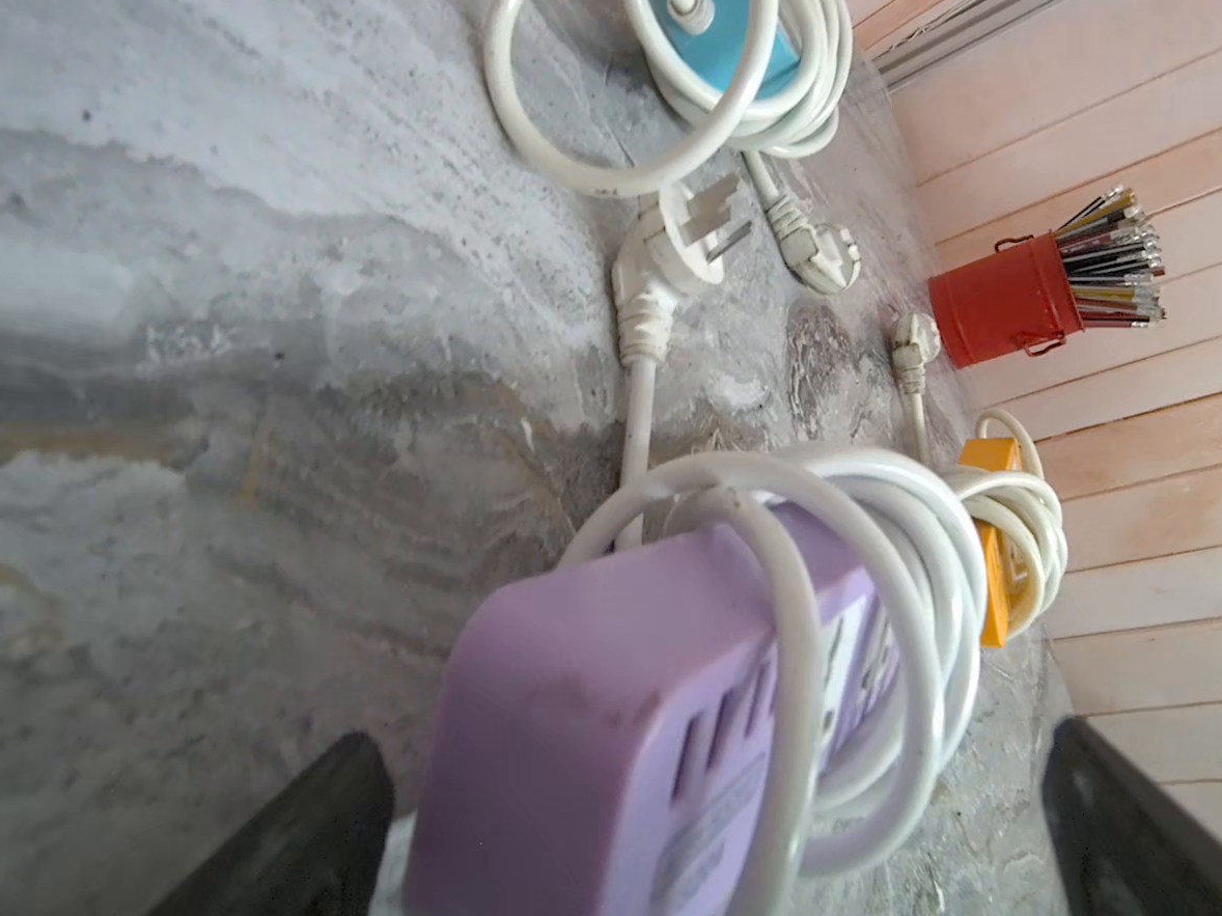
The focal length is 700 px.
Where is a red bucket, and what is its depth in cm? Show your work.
Pixel: (1005, 304)
Edge pixels: (987, 256), (1019, 350)
Apparent size = sqrt((1019 - 987)^2 + (350 - 256)^2) = 99 px
Actual size: about 8.6 cm
Distance = focal length * actual size / apparent size = 700 * 8.6 / 99 = 60.8 cm
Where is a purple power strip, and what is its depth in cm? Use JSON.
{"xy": [604, 723], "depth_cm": 8.2}
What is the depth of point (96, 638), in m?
0.092
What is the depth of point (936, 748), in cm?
12.5
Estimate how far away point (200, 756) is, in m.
0.098
